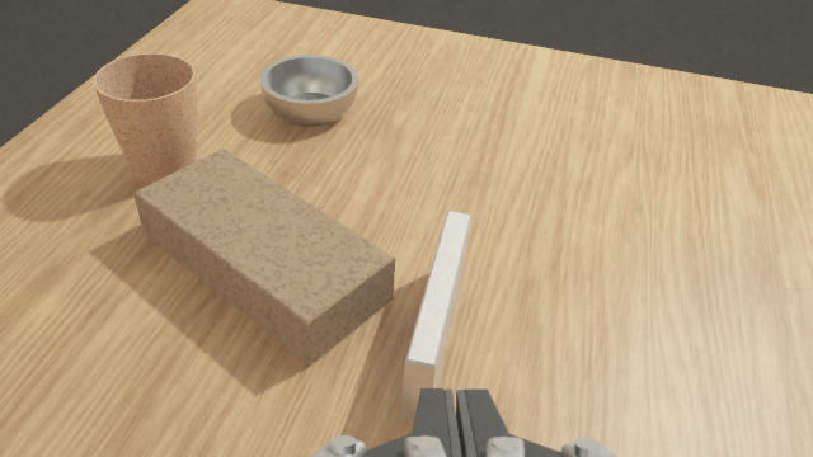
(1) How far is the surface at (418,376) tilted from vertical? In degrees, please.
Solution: 0 degrees
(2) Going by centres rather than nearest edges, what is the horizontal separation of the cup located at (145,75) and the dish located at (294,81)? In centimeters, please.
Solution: 10.1 centimeters
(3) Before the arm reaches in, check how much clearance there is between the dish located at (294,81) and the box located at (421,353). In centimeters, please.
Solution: 13.0 centimeters
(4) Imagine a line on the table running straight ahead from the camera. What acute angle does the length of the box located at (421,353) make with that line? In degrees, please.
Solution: 10 degrees
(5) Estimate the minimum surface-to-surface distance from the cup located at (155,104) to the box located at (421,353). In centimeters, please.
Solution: 14.6 centimeters
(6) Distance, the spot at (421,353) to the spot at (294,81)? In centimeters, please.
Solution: 25.6 centimeters
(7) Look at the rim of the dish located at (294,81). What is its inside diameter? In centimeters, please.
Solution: 5.3 centimeters
